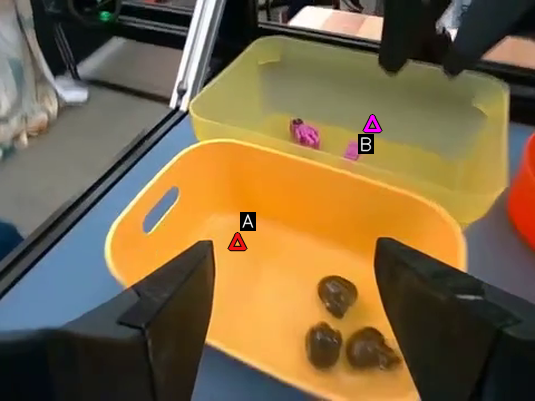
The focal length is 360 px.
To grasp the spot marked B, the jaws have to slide right.
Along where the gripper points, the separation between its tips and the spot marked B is 8.5 inches.
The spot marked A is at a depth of 9.2 inches.
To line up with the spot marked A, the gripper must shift left.
